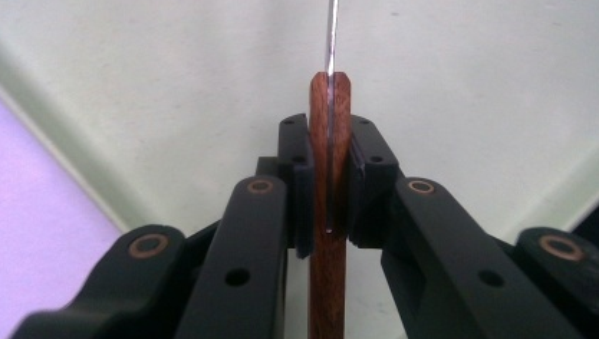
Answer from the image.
Q: Where along the depth axis is the wooden handle, counting from the camera (cm)? Use a full sentence. It may not be in the frame, in which case answer 'none'.
A: From where the picture was taken, the wooden handle is about 8.4 centimetres away.
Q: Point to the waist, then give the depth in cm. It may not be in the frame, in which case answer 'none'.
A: none
Q: What depth does the camera see the spot at (221, 147) at (cm)? Use a full sentence.
A: The estimated depth of the spot at (221, 147) from the camera is 11.7 centimetres.
